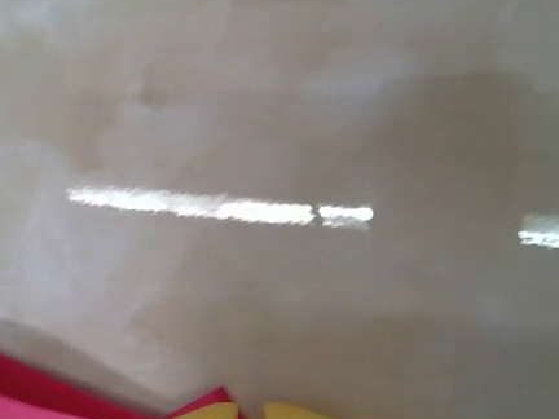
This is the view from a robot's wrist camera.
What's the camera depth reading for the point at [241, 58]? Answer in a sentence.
Seen from the camera, the point at [241, 58] lies at a depth of 3.4 inches.
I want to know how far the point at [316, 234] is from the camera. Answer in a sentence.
Seen from the camera, the point at [316, 234] lies at a depth of 3.4 inches.
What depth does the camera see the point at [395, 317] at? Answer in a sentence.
Along the camera's viewing axis, the point at [395, 317] is 3.3 inches out.
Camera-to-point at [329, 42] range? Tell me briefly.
The point at [329, 42] is at a depth of 3.2 inches.
